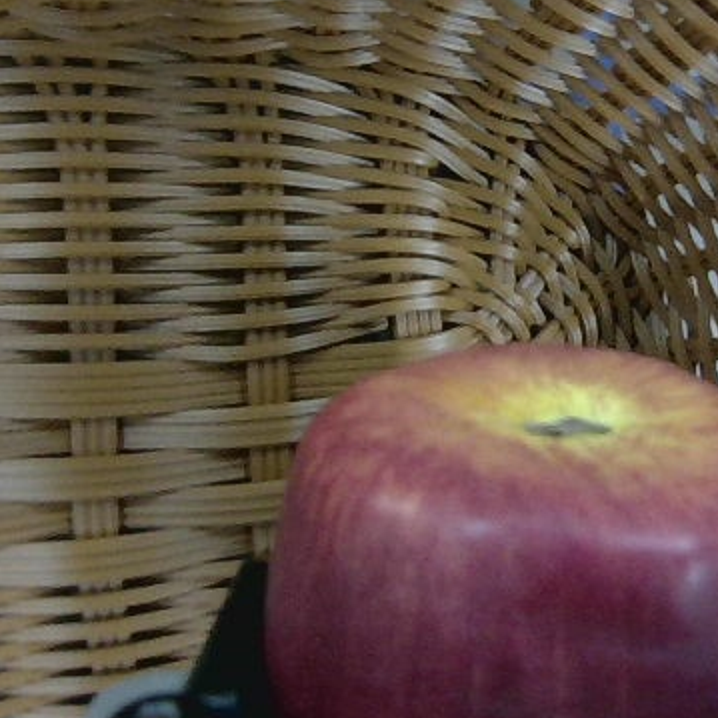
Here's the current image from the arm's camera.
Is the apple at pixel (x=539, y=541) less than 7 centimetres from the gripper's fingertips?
yes

